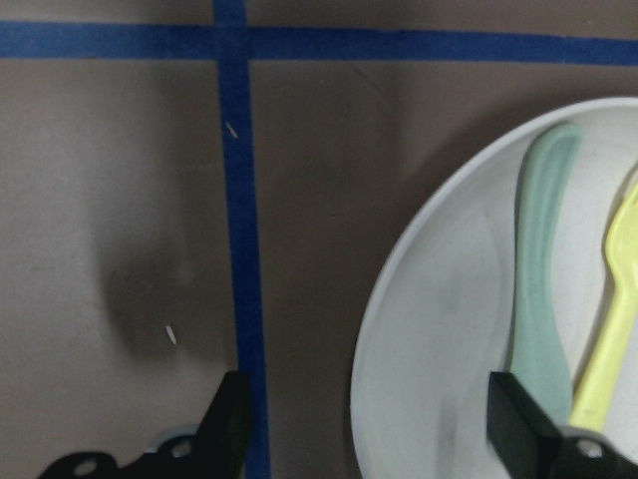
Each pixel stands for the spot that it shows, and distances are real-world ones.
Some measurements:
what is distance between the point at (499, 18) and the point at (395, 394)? Looks like 0.154 metres.
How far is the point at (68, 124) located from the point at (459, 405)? Close to 0.190 metres.
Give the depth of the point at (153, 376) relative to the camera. 0.168 metres.
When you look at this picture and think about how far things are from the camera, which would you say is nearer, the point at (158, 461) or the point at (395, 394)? The point at (158, 461), I think.
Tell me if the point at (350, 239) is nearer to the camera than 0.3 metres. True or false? true
